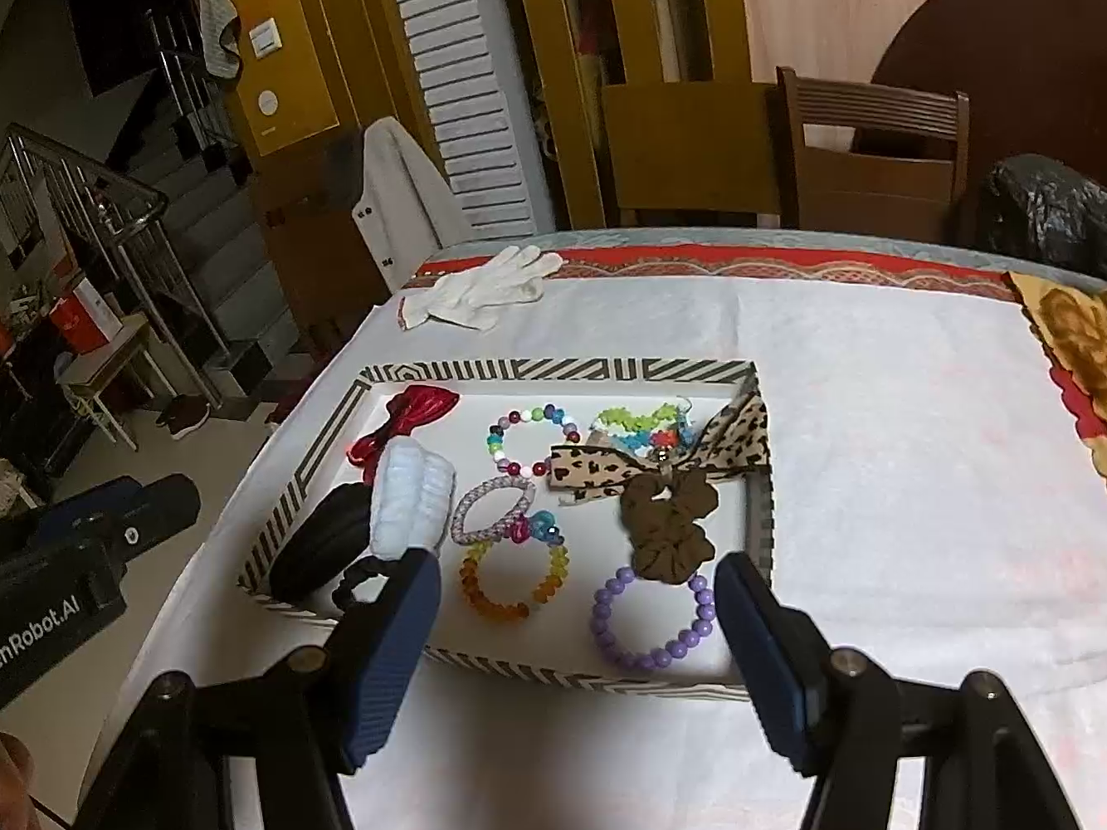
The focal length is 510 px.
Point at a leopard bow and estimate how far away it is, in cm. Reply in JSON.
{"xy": [730, 445], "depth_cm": 30.2}
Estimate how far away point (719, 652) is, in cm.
24.3
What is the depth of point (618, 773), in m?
0.208
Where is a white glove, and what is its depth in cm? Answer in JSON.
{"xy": [468, 299], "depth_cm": 53.5}
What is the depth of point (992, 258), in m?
0.462
